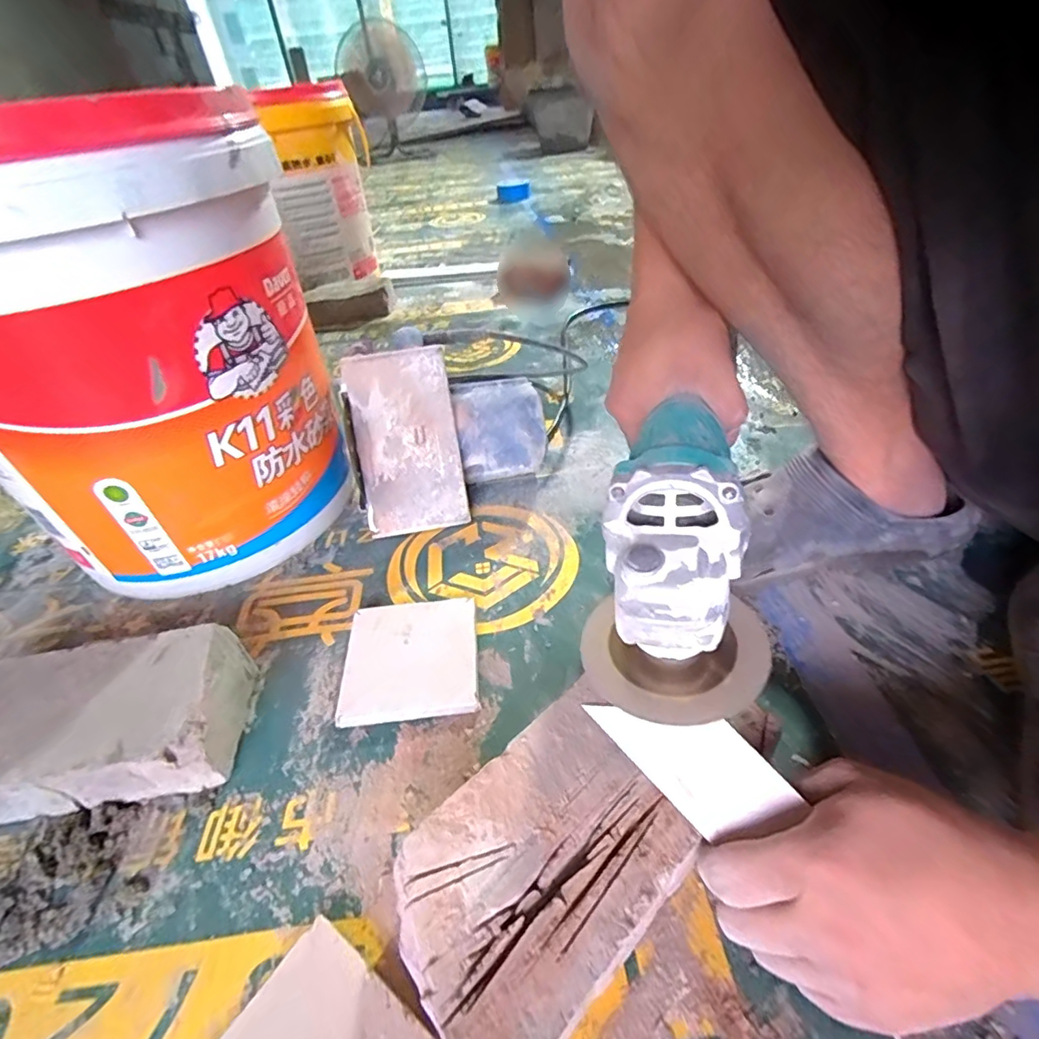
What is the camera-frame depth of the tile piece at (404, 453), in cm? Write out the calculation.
Edge pixels: (388, 351), (421, 532)
Actual size across the view ≈ 17.7 cm
Size in pixels = √((421 − 388)² + (532 − 351)²) = 184 px
Focal length ≈ 540 px
Depth = focal length × actual size / size in pixels = 540 × 17.7 / 184 = 51.9 cm
